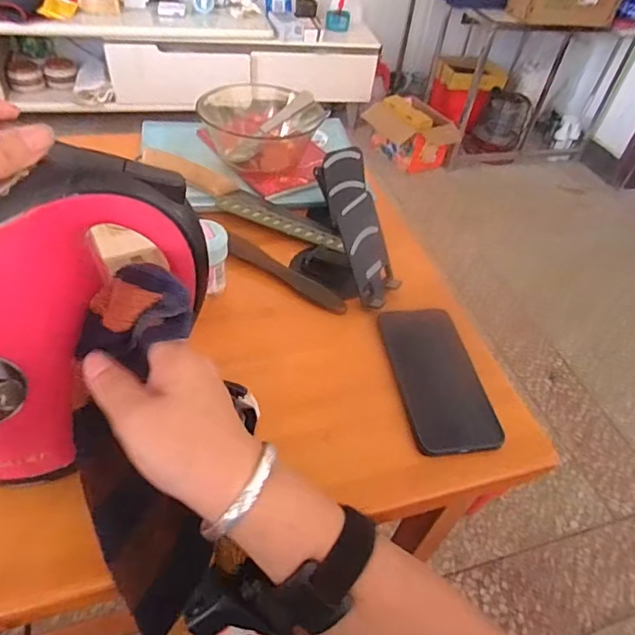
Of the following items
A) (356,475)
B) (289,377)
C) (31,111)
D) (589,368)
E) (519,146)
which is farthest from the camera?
(519,146)

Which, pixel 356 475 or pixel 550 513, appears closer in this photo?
pixel 356 475

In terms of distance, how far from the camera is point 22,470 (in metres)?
0.331

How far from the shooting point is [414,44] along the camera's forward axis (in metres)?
2.373

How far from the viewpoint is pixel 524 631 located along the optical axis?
96.0 centimetres

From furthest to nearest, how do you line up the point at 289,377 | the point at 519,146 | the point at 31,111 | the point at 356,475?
the point at 519,146
the point at 31,111
the point at 289,377
the point at 356,475

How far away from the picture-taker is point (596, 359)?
1418 mm

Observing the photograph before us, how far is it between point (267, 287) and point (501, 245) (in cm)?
142.7

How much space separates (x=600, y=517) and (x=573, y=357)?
1.500 feet

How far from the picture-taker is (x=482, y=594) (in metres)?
0.999

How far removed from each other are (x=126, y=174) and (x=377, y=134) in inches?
78.51

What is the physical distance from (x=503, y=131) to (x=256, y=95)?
176.8 cm

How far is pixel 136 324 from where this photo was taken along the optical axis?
0.915 feet

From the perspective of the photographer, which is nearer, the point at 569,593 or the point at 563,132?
the point at 569,593

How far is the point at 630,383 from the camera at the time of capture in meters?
1.334

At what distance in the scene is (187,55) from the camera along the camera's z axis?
1825 millimetres

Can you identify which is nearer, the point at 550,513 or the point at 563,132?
the point at 550,513

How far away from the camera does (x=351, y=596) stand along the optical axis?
0.836ft

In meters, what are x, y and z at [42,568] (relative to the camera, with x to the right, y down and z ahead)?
(-0.193, 0.176, 0.341)

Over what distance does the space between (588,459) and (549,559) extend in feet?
0.921

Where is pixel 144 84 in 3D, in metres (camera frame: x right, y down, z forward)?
(-0.662, -0.891, 1.864)

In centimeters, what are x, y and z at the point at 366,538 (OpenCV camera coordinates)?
(2.7, 12.1, 26.6)

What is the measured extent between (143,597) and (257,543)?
4.99 inches
